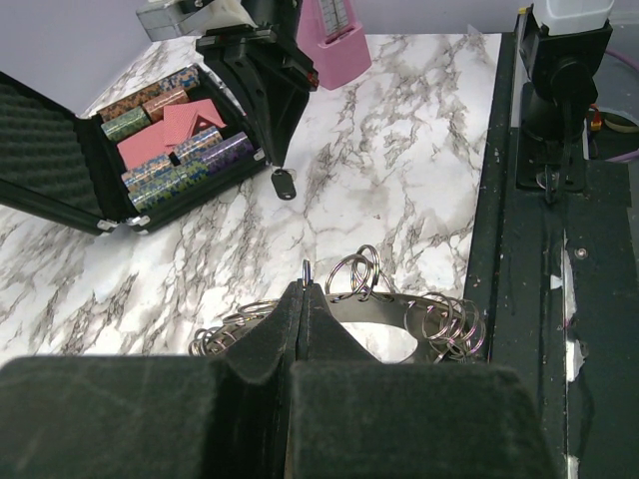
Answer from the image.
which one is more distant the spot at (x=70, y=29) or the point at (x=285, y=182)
the spot at (x=70, y=29)
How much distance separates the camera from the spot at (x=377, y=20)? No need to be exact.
around 0.73 meters
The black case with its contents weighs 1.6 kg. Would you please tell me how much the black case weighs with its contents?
The black case weighs 1.6 kg with its contents.
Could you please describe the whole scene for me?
A black gripper is in the foreground, in front of a curved silver piece with many thin metal rings around it, and another black robot arm reaches in from above. Behind them, an open black case holds rows of colourful round pieces and some pinkish-red items, with a pink object standing near the top. Everything is around a marble-patterned surface, with a black rail and equipment on the right.
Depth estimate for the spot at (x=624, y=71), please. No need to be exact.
around 0.53 meters
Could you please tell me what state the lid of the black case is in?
Open
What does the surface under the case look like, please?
White marble with grey veins
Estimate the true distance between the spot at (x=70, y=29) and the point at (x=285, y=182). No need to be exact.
around 0.57 meters
